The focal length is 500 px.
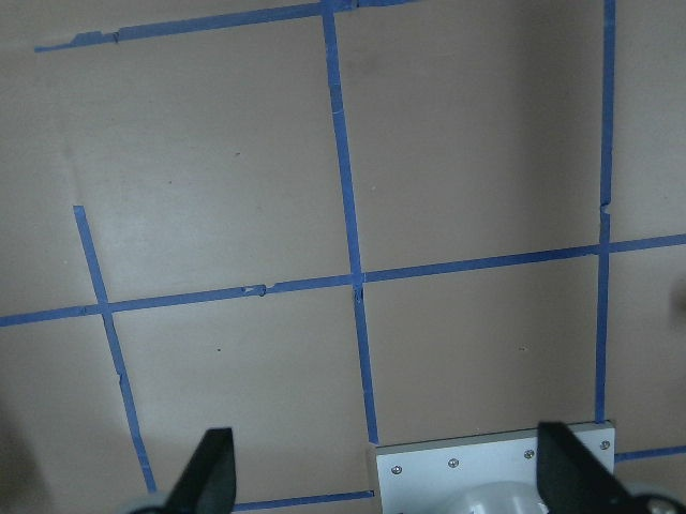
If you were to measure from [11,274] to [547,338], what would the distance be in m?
0.527

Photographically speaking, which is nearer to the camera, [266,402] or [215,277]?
[215,277]

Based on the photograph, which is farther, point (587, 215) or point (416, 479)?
point (416, 479)

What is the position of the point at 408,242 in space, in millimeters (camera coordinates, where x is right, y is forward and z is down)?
(60, 472, -14)

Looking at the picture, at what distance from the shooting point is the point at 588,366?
512 millimetres

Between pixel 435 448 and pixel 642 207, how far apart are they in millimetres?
314

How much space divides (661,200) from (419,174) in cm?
23.0

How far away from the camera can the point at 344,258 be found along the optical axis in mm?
475

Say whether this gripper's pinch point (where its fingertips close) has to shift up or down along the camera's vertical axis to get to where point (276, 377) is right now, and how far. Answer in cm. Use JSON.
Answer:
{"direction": "down", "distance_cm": 6.5}

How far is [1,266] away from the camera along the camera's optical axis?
1.544 ft

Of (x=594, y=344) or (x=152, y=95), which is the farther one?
(x=594, y=344)

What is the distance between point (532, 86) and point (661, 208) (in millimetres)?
173

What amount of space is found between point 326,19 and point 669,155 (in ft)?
1.090

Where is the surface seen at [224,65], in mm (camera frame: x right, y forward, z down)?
(-103, 427, -164)

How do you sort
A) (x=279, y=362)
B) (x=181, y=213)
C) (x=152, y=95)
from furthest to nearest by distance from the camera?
1. (x=279, y=362)
2. (x=181, y=213)
3. (x=152, y=95)

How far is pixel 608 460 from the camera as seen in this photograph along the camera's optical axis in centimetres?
53.7

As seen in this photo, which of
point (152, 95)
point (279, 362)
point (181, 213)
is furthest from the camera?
point (279, 362)

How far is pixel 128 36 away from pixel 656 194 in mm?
493

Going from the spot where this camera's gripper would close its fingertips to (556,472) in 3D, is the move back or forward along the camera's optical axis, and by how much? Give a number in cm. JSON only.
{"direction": "back", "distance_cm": 2.9}

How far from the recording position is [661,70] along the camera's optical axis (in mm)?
434

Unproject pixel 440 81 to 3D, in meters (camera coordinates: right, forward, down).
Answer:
(0.082, 0.434, -0.153)

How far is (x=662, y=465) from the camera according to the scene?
547mm

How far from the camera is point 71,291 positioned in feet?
1.572

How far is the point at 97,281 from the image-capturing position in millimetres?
476

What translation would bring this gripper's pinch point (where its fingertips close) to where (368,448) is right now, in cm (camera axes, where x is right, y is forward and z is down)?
(1.3, 37.4, 14.7)

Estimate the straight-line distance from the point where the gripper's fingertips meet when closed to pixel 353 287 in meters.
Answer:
0.324

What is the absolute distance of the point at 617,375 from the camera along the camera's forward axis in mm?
515
